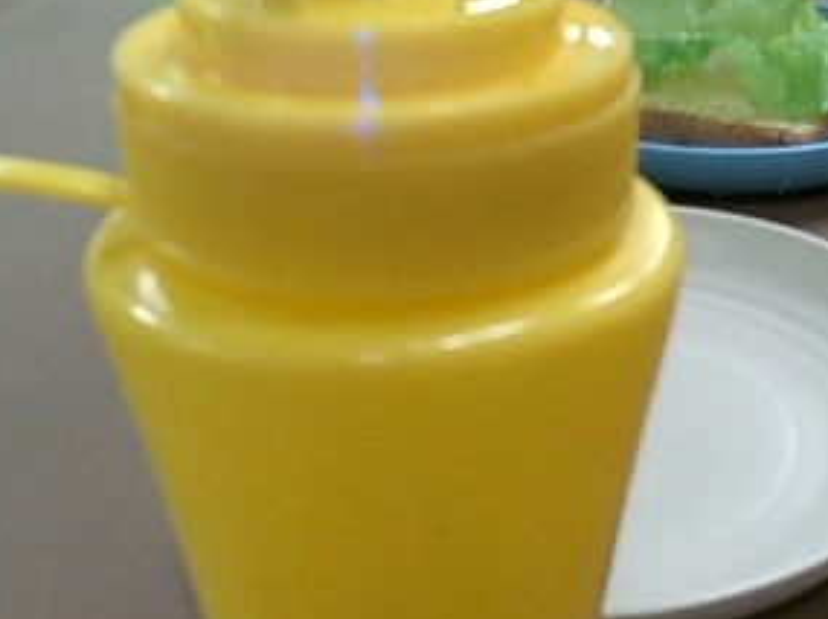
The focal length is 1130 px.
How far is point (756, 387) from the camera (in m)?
0.324
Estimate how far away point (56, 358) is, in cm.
36.5
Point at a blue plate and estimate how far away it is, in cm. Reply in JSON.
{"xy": [777, 161], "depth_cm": 41.7}
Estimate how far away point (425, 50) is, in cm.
6.9
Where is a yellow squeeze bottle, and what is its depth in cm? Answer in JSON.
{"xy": [384, 268], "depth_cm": 7.1}
